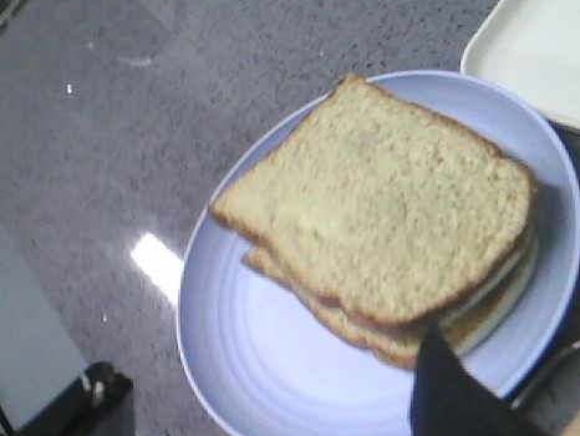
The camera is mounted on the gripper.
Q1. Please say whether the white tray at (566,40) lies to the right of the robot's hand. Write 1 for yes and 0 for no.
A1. 1

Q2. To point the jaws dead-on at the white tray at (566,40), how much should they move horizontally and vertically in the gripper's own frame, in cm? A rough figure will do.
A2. 15cm to the right / 5cm up

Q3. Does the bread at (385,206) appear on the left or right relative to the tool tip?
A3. Right

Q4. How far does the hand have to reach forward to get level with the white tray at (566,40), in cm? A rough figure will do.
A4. 23cm

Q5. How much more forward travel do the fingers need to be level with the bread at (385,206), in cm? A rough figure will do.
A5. 16cm

